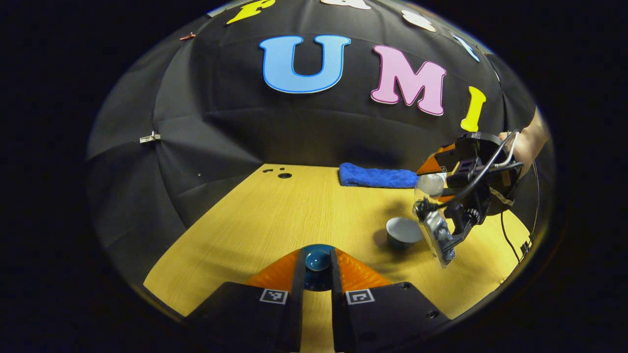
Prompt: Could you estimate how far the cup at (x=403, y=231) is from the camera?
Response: Roughly 0.244 metres from the viewpoint.

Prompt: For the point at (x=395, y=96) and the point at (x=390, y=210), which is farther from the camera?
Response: Looks like the point at (x=395, y=96).

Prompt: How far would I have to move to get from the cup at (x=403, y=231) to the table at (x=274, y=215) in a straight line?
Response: About 0.282 metres, straight-line.

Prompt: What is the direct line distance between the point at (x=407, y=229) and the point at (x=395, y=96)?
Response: That's roughly 0.537 metres.

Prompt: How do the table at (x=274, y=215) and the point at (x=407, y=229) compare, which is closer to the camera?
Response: The point at (x=407, y=229) is the nearer one.

